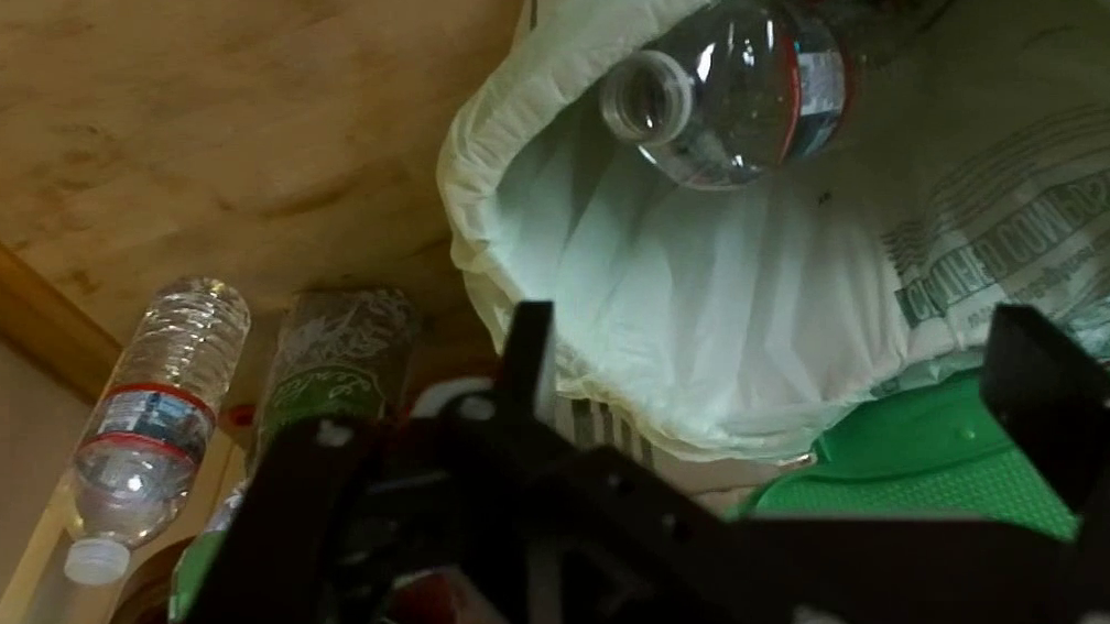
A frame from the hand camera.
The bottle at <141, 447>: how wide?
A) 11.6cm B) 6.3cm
B) 6.3cm
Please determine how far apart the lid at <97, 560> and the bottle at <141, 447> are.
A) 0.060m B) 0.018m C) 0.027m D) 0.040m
A) 0.060m
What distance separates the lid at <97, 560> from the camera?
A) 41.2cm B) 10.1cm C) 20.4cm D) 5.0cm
A) 41.2cm
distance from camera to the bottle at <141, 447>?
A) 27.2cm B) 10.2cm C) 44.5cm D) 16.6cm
C) 44.5cm
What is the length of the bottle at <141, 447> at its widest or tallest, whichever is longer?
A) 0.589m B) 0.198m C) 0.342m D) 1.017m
B) 0.198m
